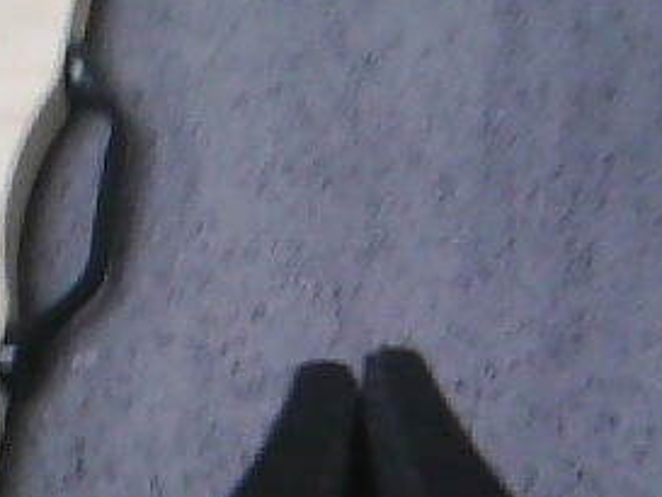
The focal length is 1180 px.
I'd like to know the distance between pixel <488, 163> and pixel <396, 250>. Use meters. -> 0.042 m.
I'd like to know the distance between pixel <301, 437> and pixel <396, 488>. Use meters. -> 0.011 m.
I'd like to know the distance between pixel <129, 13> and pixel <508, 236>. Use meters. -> 0.152 m.
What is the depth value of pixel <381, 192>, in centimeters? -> 34.0 cm.
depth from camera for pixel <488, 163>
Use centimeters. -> 34.5 cm.
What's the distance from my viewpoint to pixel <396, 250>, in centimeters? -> 32.7 cm.
